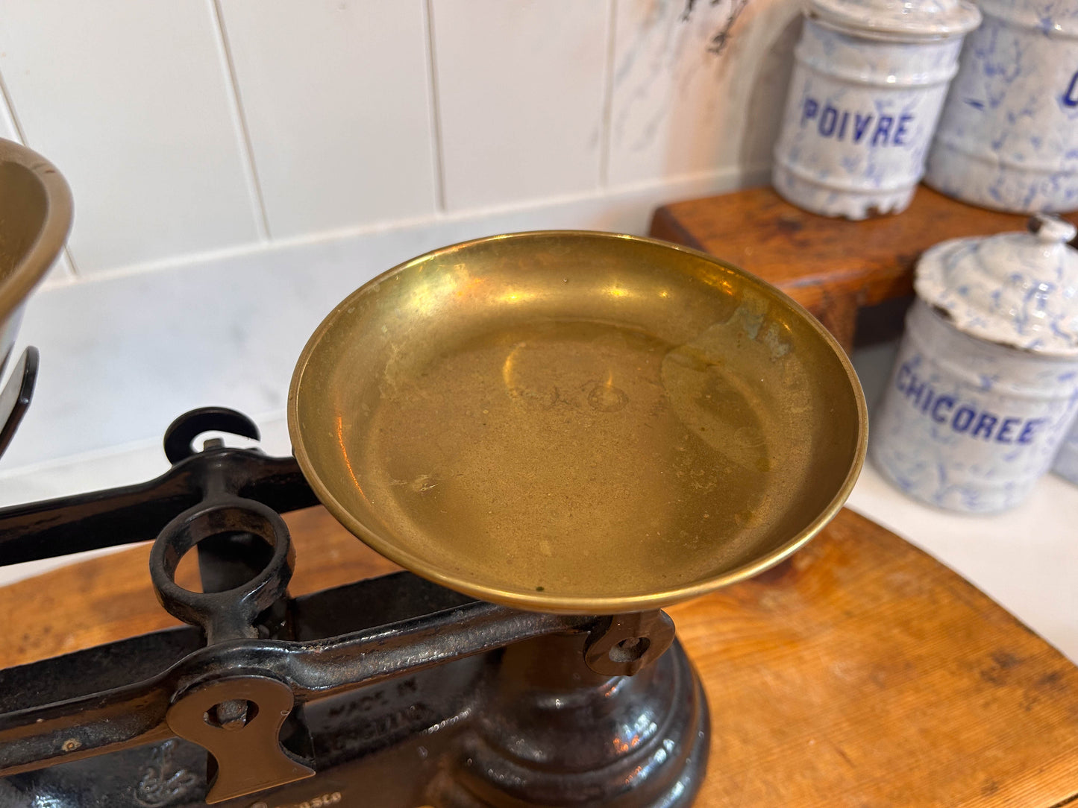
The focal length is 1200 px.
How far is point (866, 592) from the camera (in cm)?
69.5
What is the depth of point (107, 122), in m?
0.693
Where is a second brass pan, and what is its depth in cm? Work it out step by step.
Position in the image: (578, 421)
Edges: (289, 408), (862, 434)
Size in pixels = sqrt((862 - 289)**2 + (434 - 408)**2) = 574 px
True size ~ 24.2 cm
Distance = focal length * true size / size in pixels = 1200 * 24.2 / 574 = 50.6 cm
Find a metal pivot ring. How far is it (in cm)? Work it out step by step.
Position in the image: (229, 601)
Edges: (180, 619), (271, 510)
Size in pixels = sqrt((271 - 180)**2 + (619 - 510)**2) = 142 px
True size ~ 5.8 cm
Distance = focal length * true size / size in pixels = 1200 * 5.8 / 142 = 49.0 cm
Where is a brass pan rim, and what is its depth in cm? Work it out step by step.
Position in the image: (555, 600)
Edges: (292, 449), (857, 475)
Size in pixels = sqrt((857 - 292)**2 + (475 - 449)**2) = 566 px
True size ~ 19.3 cm
Distance = focal length * true size / size in pixels = 1200 * 19.3 / 566 = 40.9 cm
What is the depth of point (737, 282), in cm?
55.0
